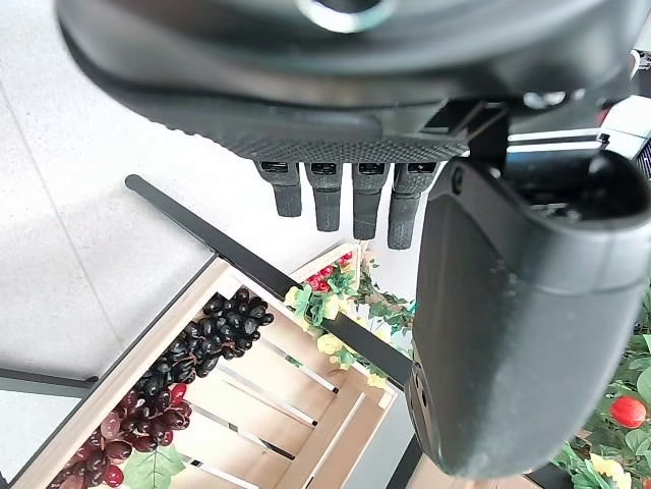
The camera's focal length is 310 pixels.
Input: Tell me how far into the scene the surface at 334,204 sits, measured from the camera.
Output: Maybe 17.3 cm.
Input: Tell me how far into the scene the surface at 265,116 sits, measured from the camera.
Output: Maybe 5.7 cm.
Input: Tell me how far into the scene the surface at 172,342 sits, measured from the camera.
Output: Maybe 40.6 cm.
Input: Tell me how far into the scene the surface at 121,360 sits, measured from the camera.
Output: Maybe 42.2 cm.
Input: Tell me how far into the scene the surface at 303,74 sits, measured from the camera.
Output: Maybe 4.7 cm.
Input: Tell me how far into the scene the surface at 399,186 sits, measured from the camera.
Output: Maybe 14.3 cm.
